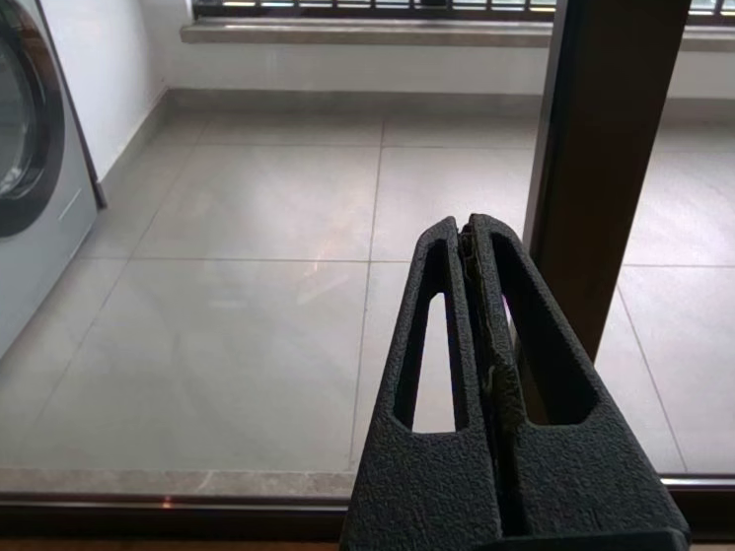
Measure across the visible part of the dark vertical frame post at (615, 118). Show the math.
True span ~ 10.3 cm
Edge pixels: (543, 99), (656, 129)
Apparent span = sqrt((656 - 543)**2 + (129 - 99)**2) = 117 px
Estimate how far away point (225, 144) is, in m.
2.006
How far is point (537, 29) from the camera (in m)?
2.036
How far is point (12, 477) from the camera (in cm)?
109.8
